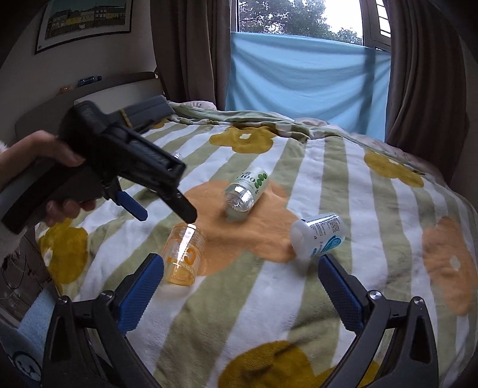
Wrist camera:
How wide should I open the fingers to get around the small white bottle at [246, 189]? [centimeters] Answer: 6.1
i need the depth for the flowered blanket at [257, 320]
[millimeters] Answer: 192
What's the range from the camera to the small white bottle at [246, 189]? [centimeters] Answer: 34.8
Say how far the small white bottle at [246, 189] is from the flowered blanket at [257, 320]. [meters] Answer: 0.230
